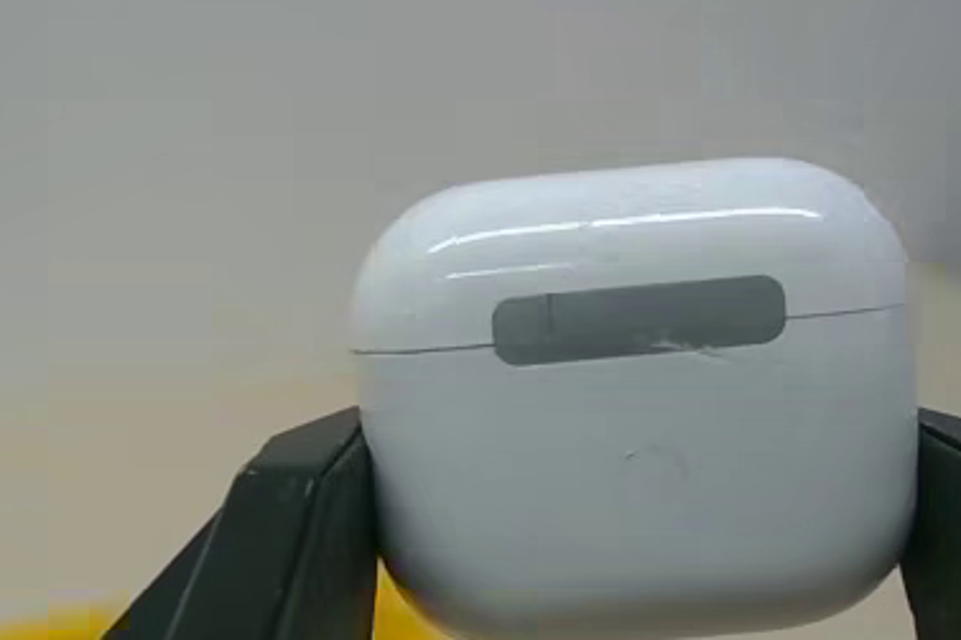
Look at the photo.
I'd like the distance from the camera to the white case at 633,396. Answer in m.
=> It's 0.084 m away.
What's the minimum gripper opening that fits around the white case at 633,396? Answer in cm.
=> It's about 4.7 cm across.
